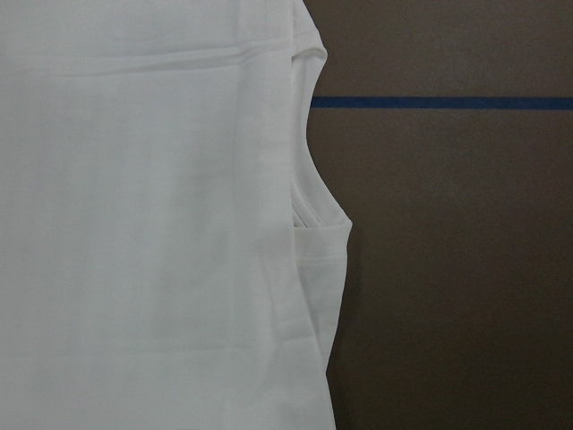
- distance camera point (331, 95)
Measure in cm.
- 32.4 centimetres
- distance camera point (404, 140)
Measure in cm.
- 30.2 centimetres
- distance camera point (208, 114)
Measure in cm.
- 33.2 centimetres
- distance camera point (185, 149)
Measure in cm.
- 32.5 centimetres
